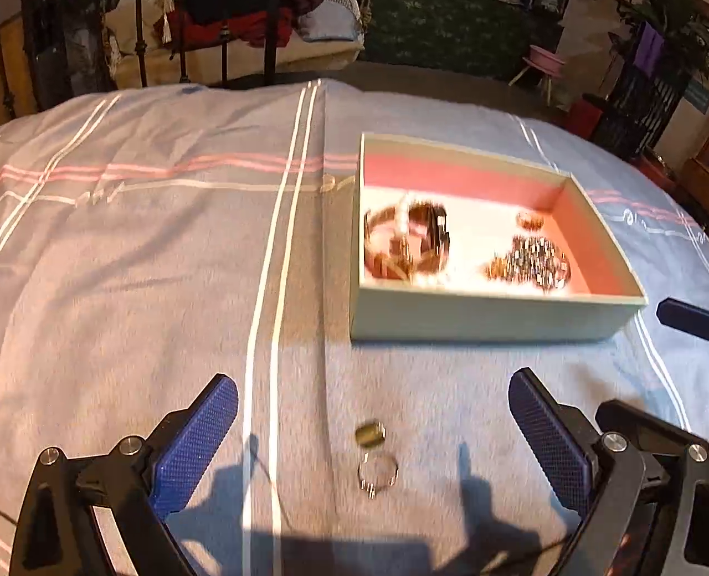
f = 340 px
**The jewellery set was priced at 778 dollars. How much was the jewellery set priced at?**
778 dollars

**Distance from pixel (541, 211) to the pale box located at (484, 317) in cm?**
19

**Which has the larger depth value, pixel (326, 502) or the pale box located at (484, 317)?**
pale box located at (484, 317)

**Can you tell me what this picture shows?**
A robot gripper is held over a striped cloth where two rings lie in front of an open box containing a watch and other jewellery.

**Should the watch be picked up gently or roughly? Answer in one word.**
Gently

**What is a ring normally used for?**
It is worn on a finger as jewellery.

